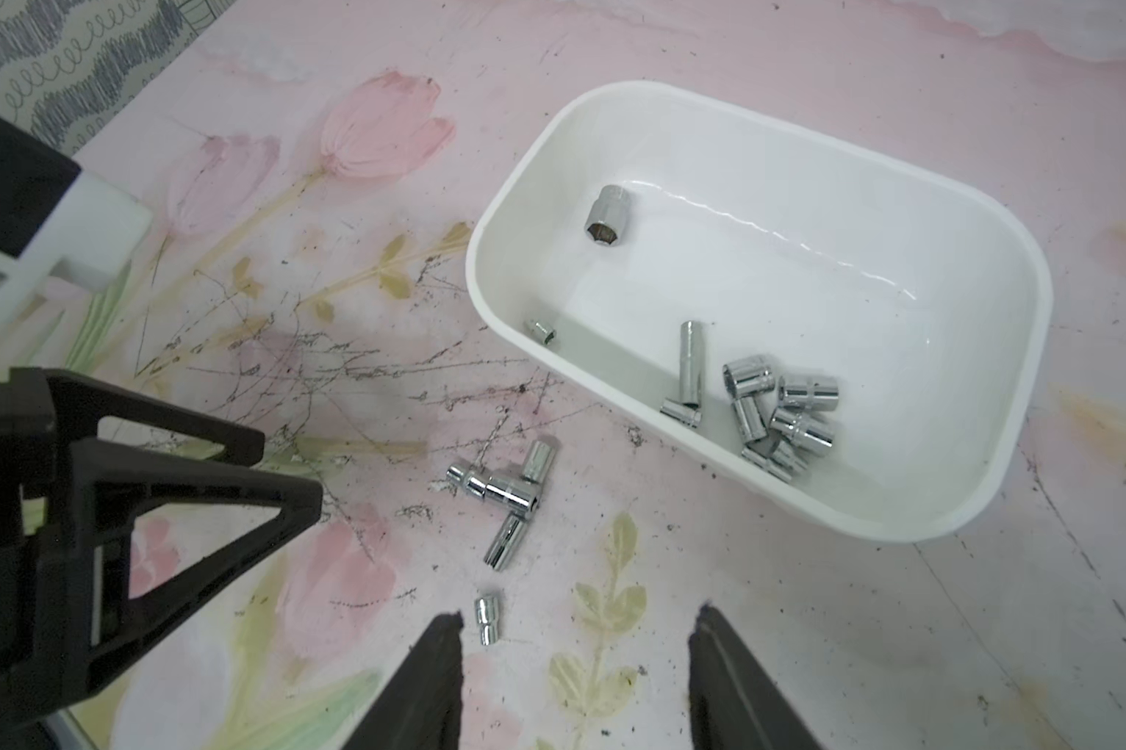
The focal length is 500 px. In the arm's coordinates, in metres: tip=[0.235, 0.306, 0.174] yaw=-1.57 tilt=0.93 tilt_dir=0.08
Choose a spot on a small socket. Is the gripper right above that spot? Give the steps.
Small socket: at (608, 215)
Spot straight below the gripper: (609, 628)
Gap right in the image ≈ 0.007 m
Gap up in the image ≈ 0.209 m
Image right, in the arm's axes = (cos(yaw), sin(yaw)) = (cos(-1.57), sin(-1.57)) = (0.001, -1.000)
Image up, in the arm's axes = (-sin(yaw), cos(yaw)) = (1.000, 0.001)
Move = gap right × image right + gap up × image up = 0.007 × (0.001, -1.000) + 0.209 × (1.000, 0.001) = (0.209, -0.007) m
Goal = tip + move = (0.235, 0.306) + (0.209, -0.007) = (0.444, 0.299) m
Length of the move = √(0.209² + (-0.007)²) = 0.209 m
Lined up (within 0.02 m)? 0.209 ≥ 0.02, so no
